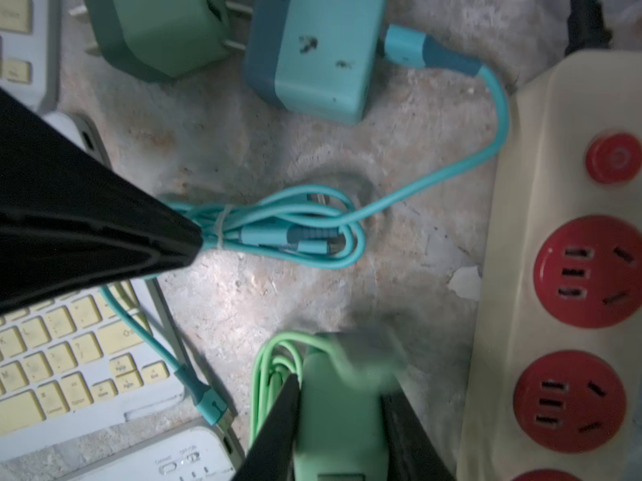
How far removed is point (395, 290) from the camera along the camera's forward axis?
0.417 feet

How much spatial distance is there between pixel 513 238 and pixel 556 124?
0.038m

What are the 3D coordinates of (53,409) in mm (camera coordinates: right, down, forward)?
(-147, 87, 159)

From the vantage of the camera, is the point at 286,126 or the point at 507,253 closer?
the point at 507,253

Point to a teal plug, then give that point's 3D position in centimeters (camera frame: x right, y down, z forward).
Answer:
(209, 406), at (-5.7, 7.9, 14.2)

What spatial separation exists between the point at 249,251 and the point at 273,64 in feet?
0.226

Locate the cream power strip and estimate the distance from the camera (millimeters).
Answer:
(593, 104), 82 millimeters

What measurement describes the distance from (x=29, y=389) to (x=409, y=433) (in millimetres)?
209

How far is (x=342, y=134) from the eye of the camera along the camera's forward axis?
0.397 ft

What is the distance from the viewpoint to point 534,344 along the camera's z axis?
0.094 meters

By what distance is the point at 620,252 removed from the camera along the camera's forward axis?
3.31 inches

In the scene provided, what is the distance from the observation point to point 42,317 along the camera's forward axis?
15.1 centimetres

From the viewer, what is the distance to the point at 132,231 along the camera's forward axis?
0.079m

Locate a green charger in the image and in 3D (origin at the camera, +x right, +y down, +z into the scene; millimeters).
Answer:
[339,425], at (5, 48, 75)

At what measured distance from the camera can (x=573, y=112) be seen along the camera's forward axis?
0.274 ft

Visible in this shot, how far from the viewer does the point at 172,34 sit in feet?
0.346

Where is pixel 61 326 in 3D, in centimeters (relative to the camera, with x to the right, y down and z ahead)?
(-13.6, 4.2, 15.0)

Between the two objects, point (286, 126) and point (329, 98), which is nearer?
point (329, 98)

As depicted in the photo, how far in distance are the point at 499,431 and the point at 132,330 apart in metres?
0.172

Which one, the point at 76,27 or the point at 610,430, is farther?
the point at 76,27
